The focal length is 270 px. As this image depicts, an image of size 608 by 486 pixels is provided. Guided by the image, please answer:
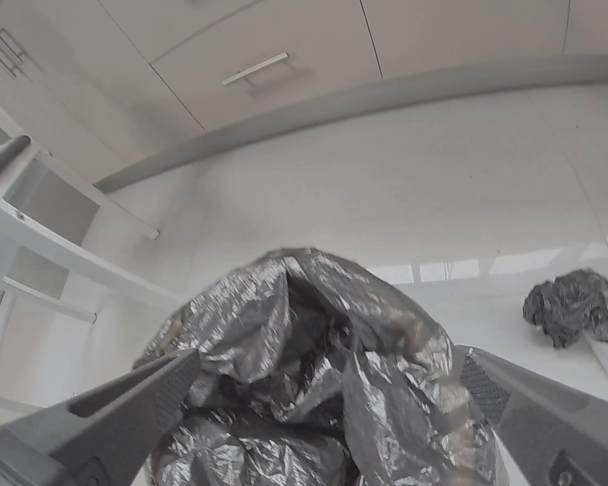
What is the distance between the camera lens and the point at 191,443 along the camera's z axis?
159 millimetres

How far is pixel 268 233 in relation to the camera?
0.550 m

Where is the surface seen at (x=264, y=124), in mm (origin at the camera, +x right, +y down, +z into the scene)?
(-109, -316, 669)

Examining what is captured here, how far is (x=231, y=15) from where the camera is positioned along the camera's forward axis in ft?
1.231

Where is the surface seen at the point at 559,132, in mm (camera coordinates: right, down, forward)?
(500, -208, 360)

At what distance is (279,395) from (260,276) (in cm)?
9.1

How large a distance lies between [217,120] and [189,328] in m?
0.576

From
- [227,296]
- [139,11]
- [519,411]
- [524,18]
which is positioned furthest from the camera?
[139,11]

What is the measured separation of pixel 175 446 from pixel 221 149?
772mm

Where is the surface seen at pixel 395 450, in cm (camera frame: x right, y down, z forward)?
(3.9, 9.4, 9.9)

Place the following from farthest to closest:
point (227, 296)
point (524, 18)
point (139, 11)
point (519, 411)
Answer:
1. point (139, 11)
2. point (524, 18)
3. point (227, 296)
4. point (519, 411)

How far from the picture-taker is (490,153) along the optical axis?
414 mm

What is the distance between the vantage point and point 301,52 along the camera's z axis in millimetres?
433

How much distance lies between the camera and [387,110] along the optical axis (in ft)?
1.876

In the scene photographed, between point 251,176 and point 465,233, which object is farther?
point 251,176

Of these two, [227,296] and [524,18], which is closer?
[227,296]

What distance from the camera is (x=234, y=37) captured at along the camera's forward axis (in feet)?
1.362

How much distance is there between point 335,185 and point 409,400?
466 millimetres

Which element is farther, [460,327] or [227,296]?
[460,327]

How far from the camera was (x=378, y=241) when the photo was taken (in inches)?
17.34

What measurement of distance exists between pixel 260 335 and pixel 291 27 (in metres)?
0.494

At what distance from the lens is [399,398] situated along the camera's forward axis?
11.2 cm

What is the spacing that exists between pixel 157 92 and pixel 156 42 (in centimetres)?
13.7
